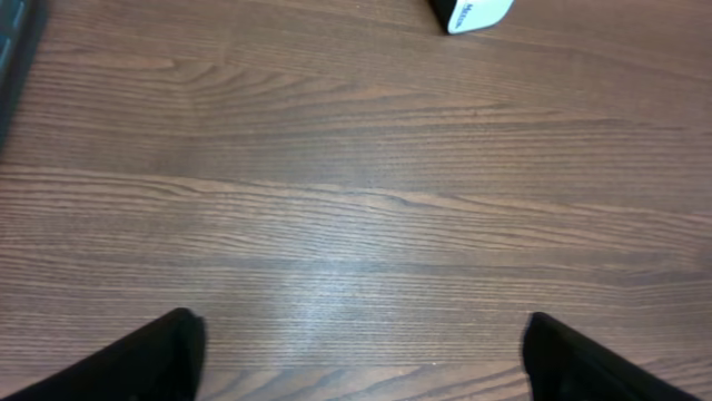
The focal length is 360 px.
The estimated depth of the point at (132, 260) from the camera is 29.8 centimeters.
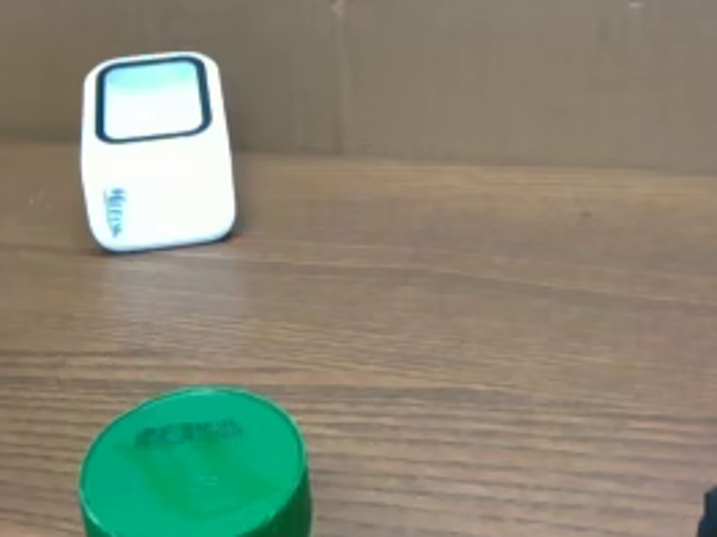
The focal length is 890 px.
The estimated depth of the point at (576, 404) from the camera is 40.4 centimeters.
